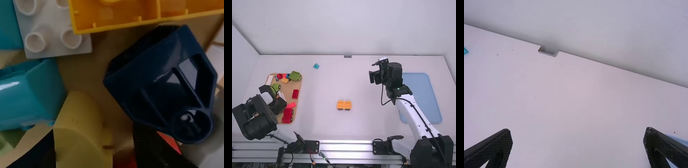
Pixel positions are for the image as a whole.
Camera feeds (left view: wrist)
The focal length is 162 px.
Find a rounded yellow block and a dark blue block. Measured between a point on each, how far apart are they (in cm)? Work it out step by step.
Rounded yellow block: at (78, 128), depth ≈ 6.1 cm
Dark blue block: at (163, 85), depth ≈ 5.5 cm
Difference across the image ≈ 3.5 cm
Depth difference = 6.1 - 5.5 = 0.6 cm
Straight-line distance = √(difference across the image² + depth difference²) = √(3.5² + 0.6²) = 3.6 cm
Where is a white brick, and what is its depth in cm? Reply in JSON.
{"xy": [49, 19], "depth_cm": 6.8}
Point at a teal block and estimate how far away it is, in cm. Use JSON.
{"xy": [19, 95], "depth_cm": 5.7}
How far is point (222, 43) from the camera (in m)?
0.074
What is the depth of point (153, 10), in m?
0.061
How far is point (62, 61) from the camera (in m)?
0.086
